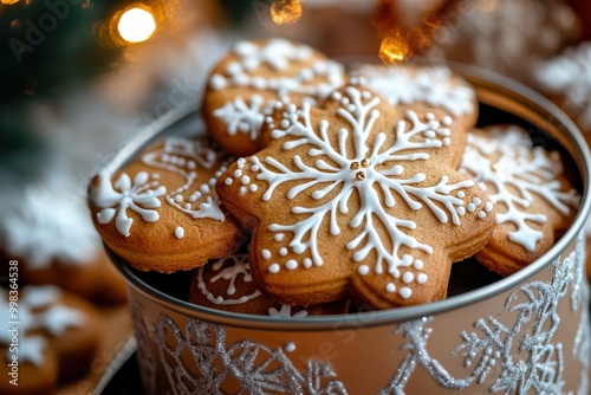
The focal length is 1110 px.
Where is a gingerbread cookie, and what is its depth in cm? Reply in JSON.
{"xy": [357, 204], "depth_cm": 33.4}
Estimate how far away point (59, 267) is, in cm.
48.1
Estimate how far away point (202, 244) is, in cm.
34.4
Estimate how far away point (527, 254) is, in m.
0.345
